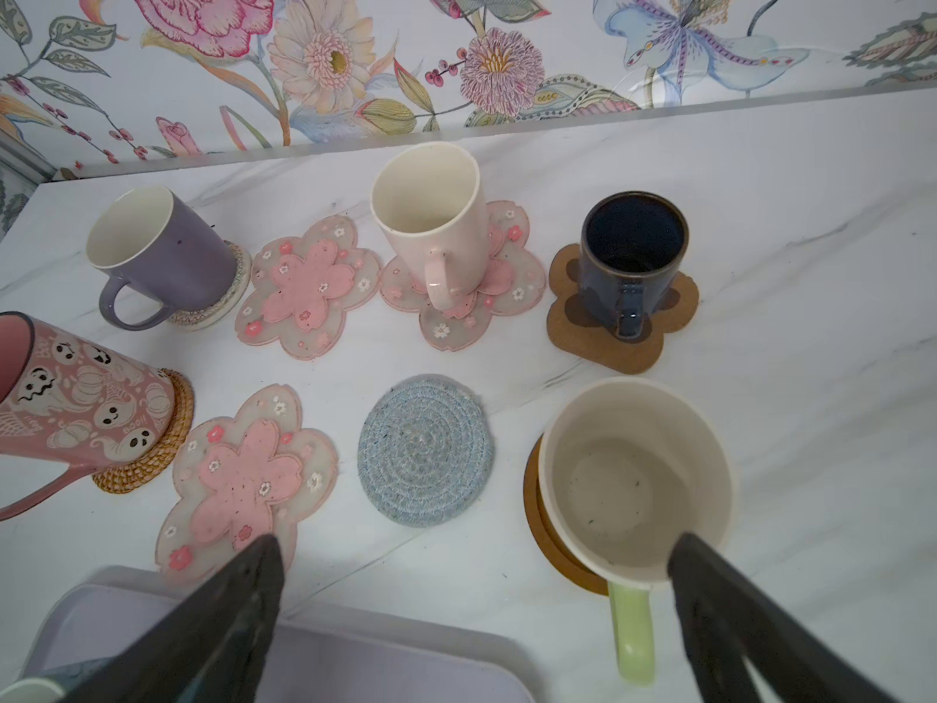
The light green mug at (633, 481) is positioned to the gripper's right.
In the pointing direction, the distance still to close between the jaws and the light green mug at (633, 481) is 12.6 cm.
